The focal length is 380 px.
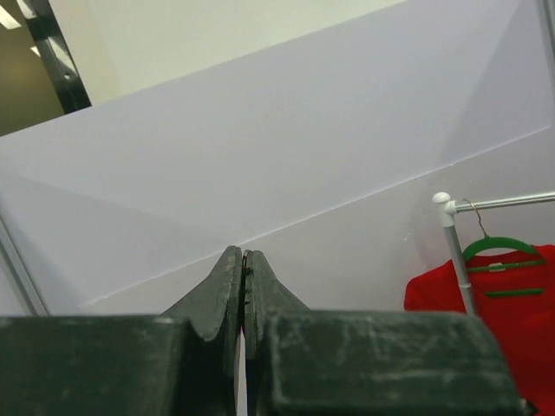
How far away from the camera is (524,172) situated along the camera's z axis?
0.90 metres

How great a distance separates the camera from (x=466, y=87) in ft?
2.76

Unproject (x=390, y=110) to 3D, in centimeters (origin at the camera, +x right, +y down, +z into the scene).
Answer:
(23.6, -20.5, 80.9)

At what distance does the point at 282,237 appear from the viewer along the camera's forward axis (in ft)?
2.58

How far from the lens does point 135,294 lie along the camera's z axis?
2.385ft

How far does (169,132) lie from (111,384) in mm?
726

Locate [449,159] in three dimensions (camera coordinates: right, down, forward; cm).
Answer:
(37.6, -10.6, 85.2)

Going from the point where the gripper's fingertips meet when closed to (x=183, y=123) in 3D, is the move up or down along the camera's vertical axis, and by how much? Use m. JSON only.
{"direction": "up", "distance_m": 0.182}

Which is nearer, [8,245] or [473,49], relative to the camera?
[8,245]

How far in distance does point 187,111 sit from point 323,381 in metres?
0.73

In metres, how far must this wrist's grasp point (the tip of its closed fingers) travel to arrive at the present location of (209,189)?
0.61

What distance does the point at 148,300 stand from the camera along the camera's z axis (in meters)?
0.73

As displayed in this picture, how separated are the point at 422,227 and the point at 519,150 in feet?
0.95

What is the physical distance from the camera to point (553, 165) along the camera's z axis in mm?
915

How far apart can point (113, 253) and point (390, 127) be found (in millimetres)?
625

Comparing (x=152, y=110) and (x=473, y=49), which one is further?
(x=473, y=49)

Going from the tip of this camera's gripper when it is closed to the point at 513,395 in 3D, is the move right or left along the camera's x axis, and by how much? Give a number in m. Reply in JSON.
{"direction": "right", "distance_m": 0.034}

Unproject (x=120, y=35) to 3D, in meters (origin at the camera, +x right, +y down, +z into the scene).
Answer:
(-0.353, -0.388, 0.812)

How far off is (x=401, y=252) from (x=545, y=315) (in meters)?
0.27

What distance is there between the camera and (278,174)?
2.524 ft

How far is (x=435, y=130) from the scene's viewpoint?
0.84 m

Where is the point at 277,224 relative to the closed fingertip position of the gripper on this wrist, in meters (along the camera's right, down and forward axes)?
(0.012, 0.016, 0.632)

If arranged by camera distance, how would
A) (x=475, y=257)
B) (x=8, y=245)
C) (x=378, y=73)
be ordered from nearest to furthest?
1. (x=8, y=245)
2. (x=475, y=257)
3. (x=378, y=73)

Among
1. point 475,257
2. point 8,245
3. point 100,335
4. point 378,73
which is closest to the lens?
point 100,335

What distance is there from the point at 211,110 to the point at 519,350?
76.6cm

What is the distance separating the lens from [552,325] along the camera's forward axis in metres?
0.70

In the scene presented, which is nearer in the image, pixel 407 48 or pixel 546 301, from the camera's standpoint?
pixel 546 301
